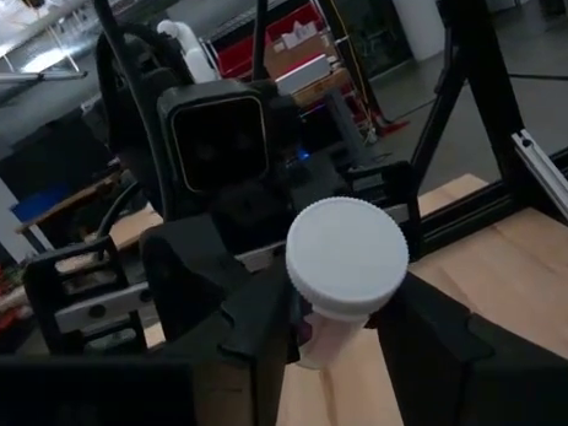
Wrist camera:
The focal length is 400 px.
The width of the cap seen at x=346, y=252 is 3 centimeters.
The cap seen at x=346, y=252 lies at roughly 9 centimeters from the camera.
